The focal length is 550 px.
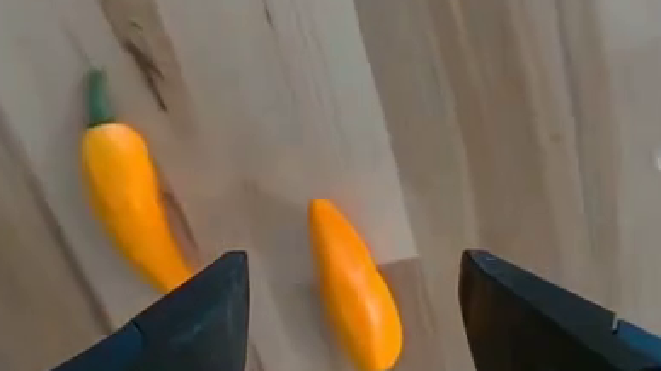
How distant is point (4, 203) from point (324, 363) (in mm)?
97

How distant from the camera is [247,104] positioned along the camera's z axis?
0.440 feet

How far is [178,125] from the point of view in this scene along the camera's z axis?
13.6 cm

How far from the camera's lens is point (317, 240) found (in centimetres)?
13.8

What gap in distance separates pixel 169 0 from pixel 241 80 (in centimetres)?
2.4

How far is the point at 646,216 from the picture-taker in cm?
14.3

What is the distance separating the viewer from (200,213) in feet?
0.47

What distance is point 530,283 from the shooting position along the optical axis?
0.298 feet

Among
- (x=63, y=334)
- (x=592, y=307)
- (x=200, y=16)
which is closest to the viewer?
(x=592, y=307)

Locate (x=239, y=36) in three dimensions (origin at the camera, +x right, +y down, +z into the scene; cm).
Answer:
(-2.1, -3.5, 12.9)

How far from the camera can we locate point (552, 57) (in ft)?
0.43

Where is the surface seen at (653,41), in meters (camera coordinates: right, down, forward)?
(0.075, -0.033, 0.129)

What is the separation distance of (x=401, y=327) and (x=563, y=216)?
52 mm

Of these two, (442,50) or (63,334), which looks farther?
(63,334)

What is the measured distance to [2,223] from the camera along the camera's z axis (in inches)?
5.67

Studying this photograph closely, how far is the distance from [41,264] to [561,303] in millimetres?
130

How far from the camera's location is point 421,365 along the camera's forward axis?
0.514 ft

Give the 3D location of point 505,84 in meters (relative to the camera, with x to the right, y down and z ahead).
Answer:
(0.041, -0.024, 0.133)

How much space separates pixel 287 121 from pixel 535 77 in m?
0.06

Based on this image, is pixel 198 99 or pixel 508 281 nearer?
pixel 508 281

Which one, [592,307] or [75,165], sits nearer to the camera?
[592,307]

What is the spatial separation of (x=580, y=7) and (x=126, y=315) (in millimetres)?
140

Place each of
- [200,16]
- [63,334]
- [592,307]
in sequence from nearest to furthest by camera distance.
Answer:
[592,307] < [200,16] < [63,334]
